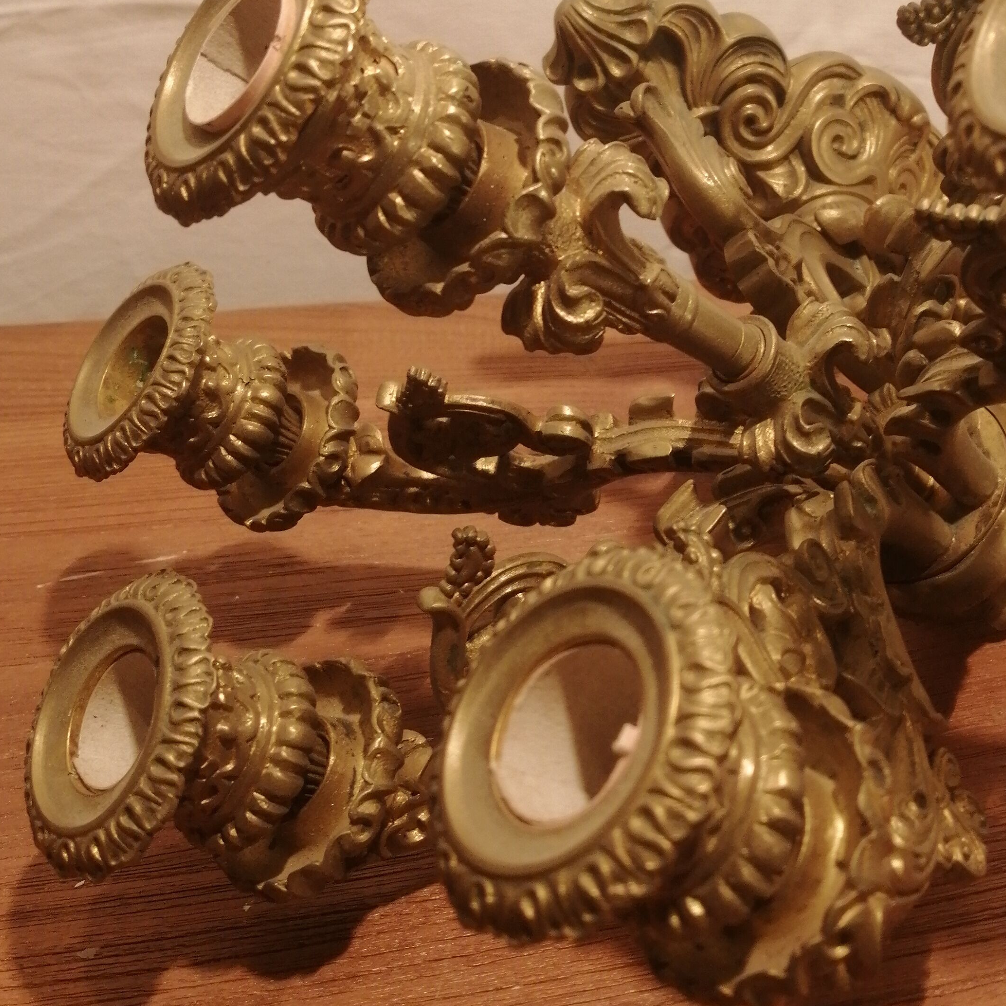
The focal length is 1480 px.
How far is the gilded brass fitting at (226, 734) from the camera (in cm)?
27.3
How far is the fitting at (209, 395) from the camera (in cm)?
34.5
